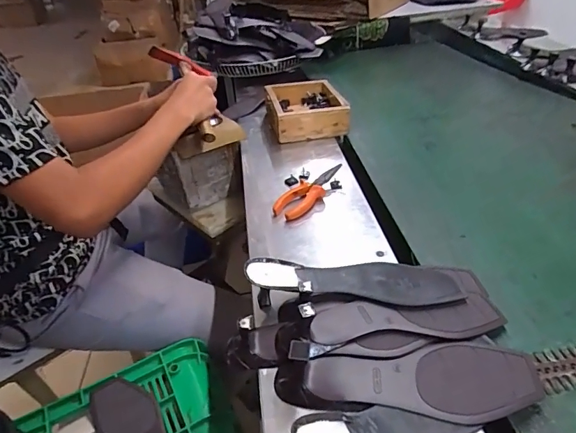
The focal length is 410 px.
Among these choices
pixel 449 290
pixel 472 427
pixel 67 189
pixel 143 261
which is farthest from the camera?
pixel 143 261

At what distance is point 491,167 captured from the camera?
2.505ft

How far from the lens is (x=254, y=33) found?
1136mm

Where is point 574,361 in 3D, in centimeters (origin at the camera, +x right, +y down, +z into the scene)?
(30.3, 15.3, 43.6)

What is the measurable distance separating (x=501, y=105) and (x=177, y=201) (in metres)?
0.793

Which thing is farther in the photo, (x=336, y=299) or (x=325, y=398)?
(x=336, y=299)

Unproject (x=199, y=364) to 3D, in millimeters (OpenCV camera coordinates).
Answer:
(-155, 258, 715)

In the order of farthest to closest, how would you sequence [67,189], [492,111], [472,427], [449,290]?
1. [492,111]
2. [67,189]
3. [449,290]
4. [472,427]

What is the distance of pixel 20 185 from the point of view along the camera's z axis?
1.738 feet

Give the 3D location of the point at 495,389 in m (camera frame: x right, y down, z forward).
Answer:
(0.200, 0.167, 0.397)

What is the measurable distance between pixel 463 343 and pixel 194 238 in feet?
2.825

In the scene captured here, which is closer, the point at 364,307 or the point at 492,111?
the point at 364,307

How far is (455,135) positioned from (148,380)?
2.474ft

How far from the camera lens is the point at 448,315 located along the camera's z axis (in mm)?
466

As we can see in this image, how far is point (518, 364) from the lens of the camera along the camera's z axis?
422 mm

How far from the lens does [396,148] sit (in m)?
0.824

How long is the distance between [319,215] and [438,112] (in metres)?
0.493

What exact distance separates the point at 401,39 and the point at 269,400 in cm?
155.0

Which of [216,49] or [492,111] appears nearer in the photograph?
[492,111]

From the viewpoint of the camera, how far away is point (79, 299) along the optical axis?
680 mm

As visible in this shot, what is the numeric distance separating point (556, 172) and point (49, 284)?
2.953 ft

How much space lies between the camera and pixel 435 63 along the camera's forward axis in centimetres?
134.5

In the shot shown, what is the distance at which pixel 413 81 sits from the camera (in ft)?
3.879
